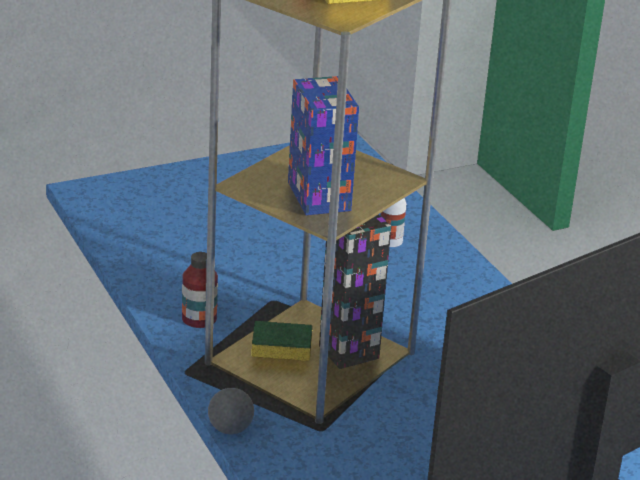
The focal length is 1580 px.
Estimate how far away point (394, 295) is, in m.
2.620
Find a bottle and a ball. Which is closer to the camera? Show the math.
Bottle: at (197, 292), depth ≈ 247.2 cm
Ball: at (231, 411), depth ≈ 224.0 cm
Depths: 224.0 < 247.2
Answer: ball
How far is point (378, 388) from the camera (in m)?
2.396
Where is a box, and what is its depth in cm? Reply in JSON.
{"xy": [358, 293], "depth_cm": 236.3}
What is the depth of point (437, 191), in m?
4.706
